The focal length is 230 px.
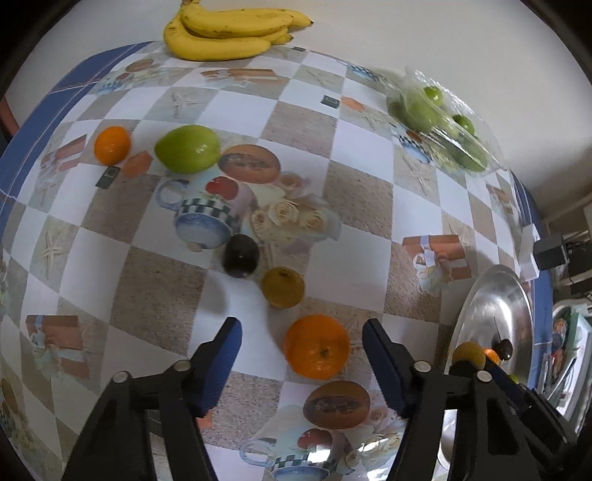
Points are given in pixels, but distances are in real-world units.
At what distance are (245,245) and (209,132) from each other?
0.304 ft

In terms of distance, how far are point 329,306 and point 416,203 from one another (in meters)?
0.142

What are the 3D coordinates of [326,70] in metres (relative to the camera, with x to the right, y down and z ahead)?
(0.039, -0.279, 0.246)

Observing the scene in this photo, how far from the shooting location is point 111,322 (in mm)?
119

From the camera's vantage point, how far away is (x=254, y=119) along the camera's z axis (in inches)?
7.37

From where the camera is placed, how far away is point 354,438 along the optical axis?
0.445 feet

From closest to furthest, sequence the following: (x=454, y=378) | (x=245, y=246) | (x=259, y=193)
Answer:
(x=454, y=378), (x=245, y=246), (x=259, y=193)

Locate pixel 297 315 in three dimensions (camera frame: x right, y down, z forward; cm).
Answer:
(-0.2, 3.8, 15.3)

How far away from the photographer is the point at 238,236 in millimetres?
137

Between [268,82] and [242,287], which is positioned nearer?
[242,287]

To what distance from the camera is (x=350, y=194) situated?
0.619 feet

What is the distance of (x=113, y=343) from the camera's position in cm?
11.5

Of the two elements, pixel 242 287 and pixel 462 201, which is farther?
pixel 462 201

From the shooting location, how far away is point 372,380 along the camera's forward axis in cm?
15.3

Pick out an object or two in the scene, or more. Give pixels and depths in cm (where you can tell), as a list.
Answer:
- small orange (111,145)
- green apple (187,148): 13.4 cm
- dark fruit (240,256): 13.4 cm

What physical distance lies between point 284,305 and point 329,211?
8.6 centimetres

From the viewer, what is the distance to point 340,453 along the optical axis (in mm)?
129

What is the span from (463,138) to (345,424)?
0.342 meters
